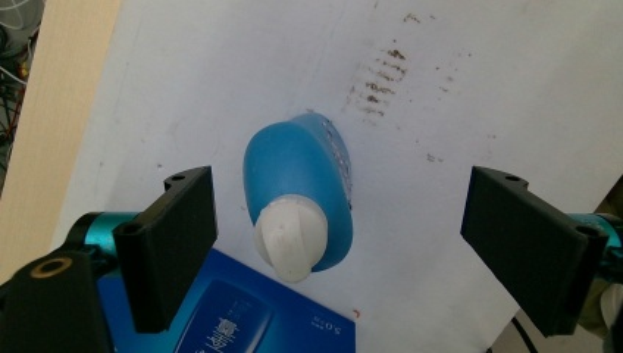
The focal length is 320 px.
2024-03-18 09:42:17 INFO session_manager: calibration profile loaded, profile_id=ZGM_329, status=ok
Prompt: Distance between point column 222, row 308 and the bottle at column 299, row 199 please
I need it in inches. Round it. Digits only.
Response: 8

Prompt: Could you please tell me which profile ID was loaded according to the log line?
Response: The profile ID that was loaded is ZGM_329.

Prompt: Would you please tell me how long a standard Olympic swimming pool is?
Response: A standard Olympic swimming pool is 50 metres long.

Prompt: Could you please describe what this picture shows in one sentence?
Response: A blue bottle with a white top sits on a marked white surface between two black gripper fingers, with a blue printed item nearby.

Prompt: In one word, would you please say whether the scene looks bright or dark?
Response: Bright

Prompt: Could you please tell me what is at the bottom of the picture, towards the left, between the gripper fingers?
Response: A flat blue item with white printing

